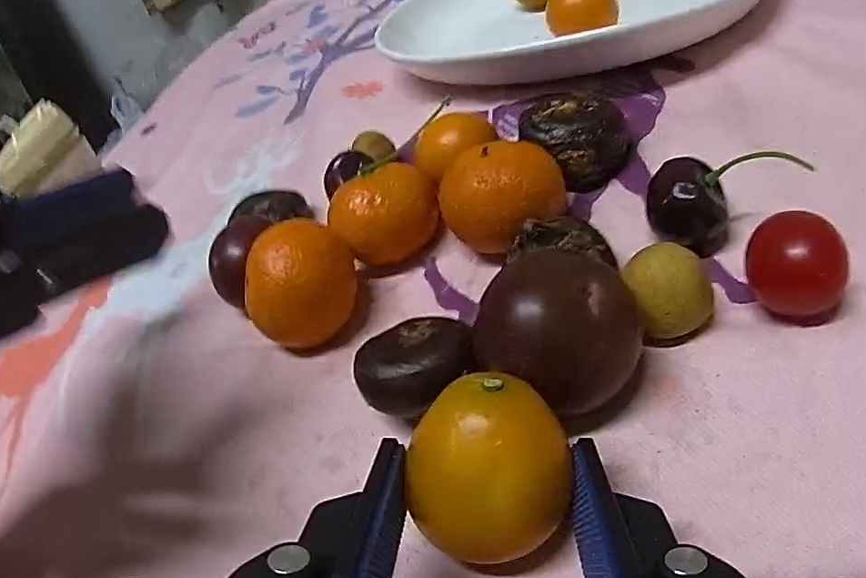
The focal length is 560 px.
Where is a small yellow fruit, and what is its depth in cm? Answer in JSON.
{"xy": [669, 292], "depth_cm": 13.7}
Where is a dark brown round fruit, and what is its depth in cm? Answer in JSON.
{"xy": [411, 365], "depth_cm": 14.3}
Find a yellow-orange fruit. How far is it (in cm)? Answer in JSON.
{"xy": [488, 468], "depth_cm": 10.4}
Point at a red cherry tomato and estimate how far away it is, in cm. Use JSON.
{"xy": [798, 263], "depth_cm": 12.5}
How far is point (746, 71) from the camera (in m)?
0.224
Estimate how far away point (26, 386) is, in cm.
27.8
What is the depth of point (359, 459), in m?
0.158
